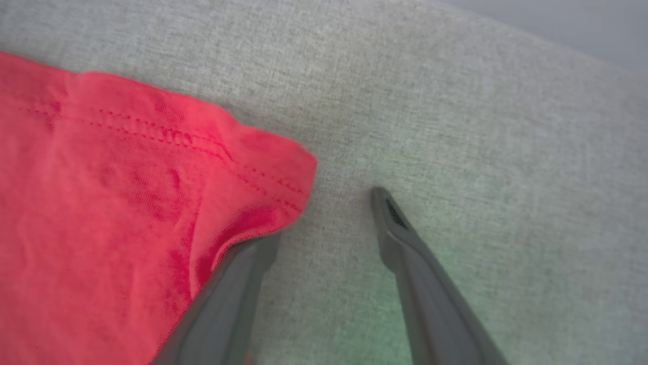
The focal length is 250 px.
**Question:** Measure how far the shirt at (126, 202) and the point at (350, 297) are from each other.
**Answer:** 3.5 inches

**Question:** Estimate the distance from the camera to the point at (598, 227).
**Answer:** 4.0 inches

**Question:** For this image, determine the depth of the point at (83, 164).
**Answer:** 3.4 inches

